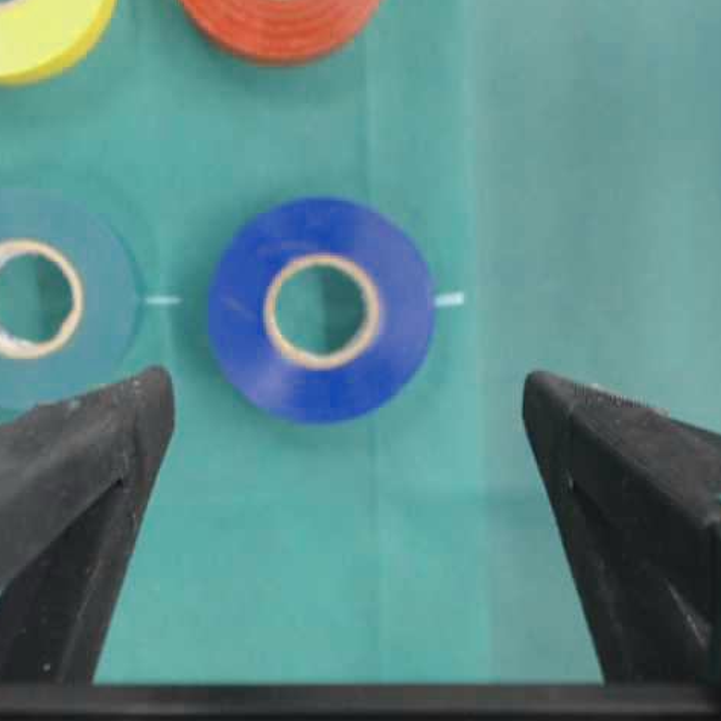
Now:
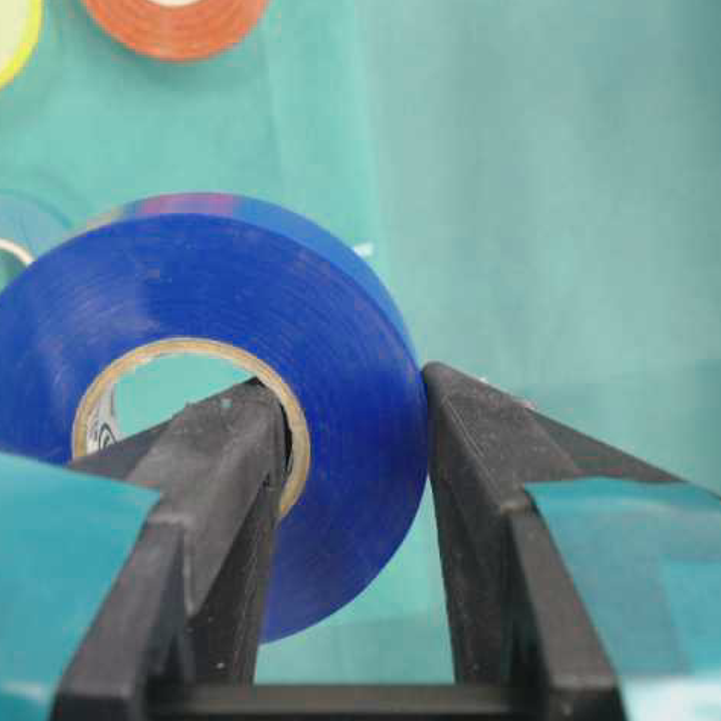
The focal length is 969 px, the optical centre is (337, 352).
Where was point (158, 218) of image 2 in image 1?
moved
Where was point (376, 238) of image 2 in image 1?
[470, 289]
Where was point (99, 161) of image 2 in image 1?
[163, 169]
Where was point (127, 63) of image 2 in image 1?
[207, 61]
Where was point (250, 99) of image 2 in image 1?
[342, 116]
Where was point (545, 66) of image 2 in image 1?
[672, 113]
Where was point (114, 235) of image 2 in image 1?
moved
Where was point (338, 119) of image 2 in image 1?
[439, 148]
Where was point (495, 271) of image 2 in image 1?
[600, 338]
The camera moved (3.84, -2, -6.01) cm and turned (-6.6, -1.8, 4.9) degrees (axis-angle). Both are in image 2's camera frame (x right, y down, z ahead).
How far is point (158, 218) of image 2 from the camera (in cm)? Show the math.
Same point in image 1: it moved, so can't triangulate
Estimated depth: about 13.6 cm
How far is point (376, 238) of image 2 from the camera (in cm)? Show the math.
Same point in image 1: (470, 289)
Lens distortion: small
With the camera's turn undone = (470, 289) rotated by (6.6, 1.8, -4.9) degrees = (493, 162)
Shift in x = 493 - 376 = 117 px
Pixels from centre = 493 - 337 = 156 px
Depth = (focal length * move right - pixels from centre * move ahead) / shift = (969 * 3.84 - 156 * (-6.01)) / 117 = (3720.96 - (-937.56)) / 117 = 4658.52 / 117 = 39.8 cm
